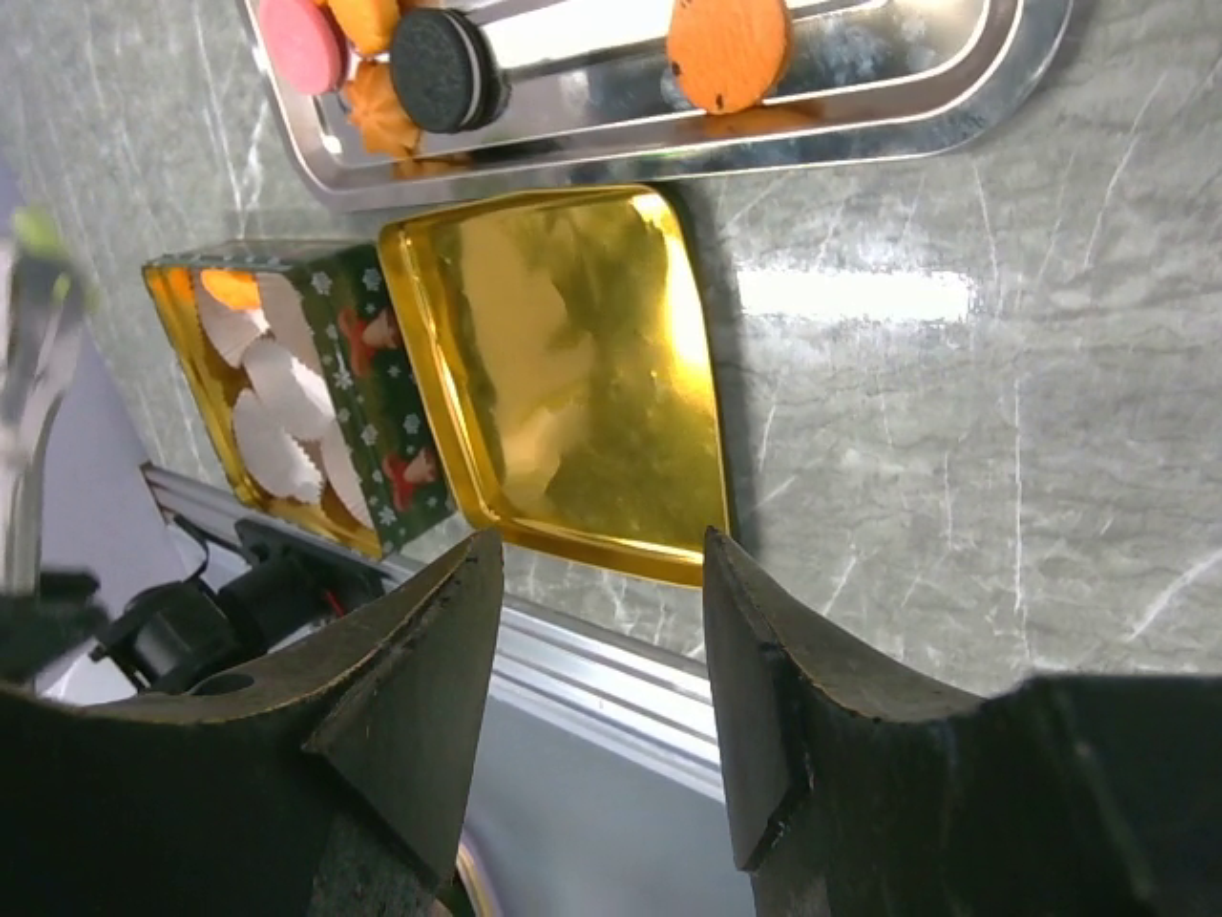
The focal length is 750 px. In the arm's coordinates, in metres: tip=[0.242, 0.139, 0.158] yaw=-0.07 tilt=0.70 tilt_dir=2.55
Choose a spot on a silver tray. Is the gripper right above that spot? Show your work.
Silver tray: at (892, 77)
Going straight down, the gripper lands at: (878, 321)
Error right in the picture ~ -0.007 m
Error up in the picture ~ 0.073 m
Picture right, in the arm's axes = (cos(yaw), sin(yaw)) = (cos(-0.07), sin(-0.07)) = (0.998, -0.070)
Picture up, in the arm's axes = (-sin(yaw), cos(yaw)) = (0.070, 0.998)
Move = error right * picture right + error up * picture up = -0.007 * (0.998, -0.070) + 0.073 * (0.070, 0.998) = (-0.002, 0.073) m
New position = tip + move = (0.242, 0.139) + (-0.002, 0.073) = (0.240, 0.212) m
Length of the move = sqrt((-0.002)**2 + 0.073**2) = 0.073 m
Lined up (within 0.02 m)? 0.073 >= 0.02, so no
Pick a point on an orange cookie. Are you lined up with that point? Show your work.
Orange cookie: at (728, 46)
Going straight down, the gripper lands at: (878, 321)
Error right in the picture ~ -0.058 m
Error up in the picture ~ 0.080 m
Picture right, in the arm's axes = (cos(yaw), sin(yaw)) = (cos(-0.07), sin(-0.07)) = (0.998, -0.070)
Picture up, in the arm's axes = (-sin(yaw), cos(yaw)) = (0.070, 0.998)
Move = error right * picture right + error up * picture up = -0.058 * (0.998, -0.070) + 0.080 * (0.070, 0.998) = (-0.052, 0.084) m
New position = tip + move = (0.242, 0.139) + (-0.052, 0.084) = (0.190, 0.223) m
Length of the move = sqrt((-0.052)**2 + 0.084**2) = 0.099 m
Lined up (within 0.02 m)? 0.099 >= 0.02, so no
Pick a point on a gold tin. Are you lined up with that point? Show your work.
Gold tin: at (548, 310)
Going straight down, the gripper lands at: (878, 321)
Error right in the picture ~ -0.145 m
Error up in the picture ~ -0.027 m
Picture right, in the arm's axes = (cos(yaw), sin(yaw)) = (cos(-0.07), sin(-0.07)) = (0.998, -0.070)
Picture up, in the arm's axes = (-sin(yaw), cos(yaw)) = (0.070, 0.998)
Move = error right * picture right + error up * picture up = -0.145 * (0.998, -0.070) + (-0.027) * (0.070, 0.998) = (-0.147, -0.017) m
New position = tip + move = (0.242, 0.139) + (-0.147, -0.017) = (0.095, 0.122) m
Length of the move = sqrt((-0.147)**2 + (-0.017)**2) = 0.148 m
Lined up (within 0.02 m)? 0.148 >= 0.02, so no
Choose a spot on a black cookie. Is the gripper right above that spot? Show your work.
Black cookie: at (443, 75)
Going straight down, the gripper lands at: (878, 321)
Error right in the picture ~ -0.180 m
Error up in the picture ~ 0.068 m
Picture right, in the arm's axes = (cos(yaw), sin(yaw)) = (cos(-0.07), sin(-0.07)) = (0.998, -0.070)
Picture up, in the arm's axes = (-sin(yaw), cos(yaw)) = (0.070, 0.998)
Move = error right * picture right + error up * picture up = -0.180 * (0.998, -0.070) + 0.068 * (0.070, 0.998) = (-0.175, 0.080) m
New position = tip + move = (0.242, 0.139) + (-0.175, 0.080) = (0.067, 0.219) m
Length of the move = sqrt((-0.175)**2 + 0.080**2) = 0.192 m
Lined up (within 0.02 m)? 0.192 >= 0.02, so no
